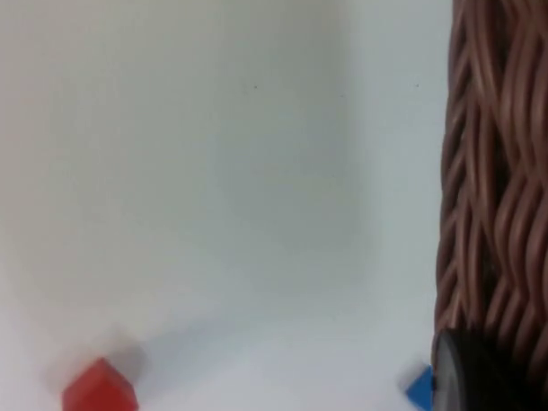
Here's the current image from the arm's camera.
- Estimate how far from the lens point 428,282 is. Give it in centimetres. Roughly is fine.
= 40
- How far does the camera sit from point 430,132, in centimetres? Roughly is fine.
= 39
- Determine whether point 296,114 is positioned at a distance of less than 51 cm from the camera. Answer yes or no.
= yes
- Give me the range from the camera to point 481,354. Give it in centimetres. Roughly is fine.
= 12
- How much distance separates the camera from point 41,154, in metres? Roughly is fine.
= 0.30
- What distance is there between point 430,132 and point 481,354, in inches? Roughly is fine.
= 11
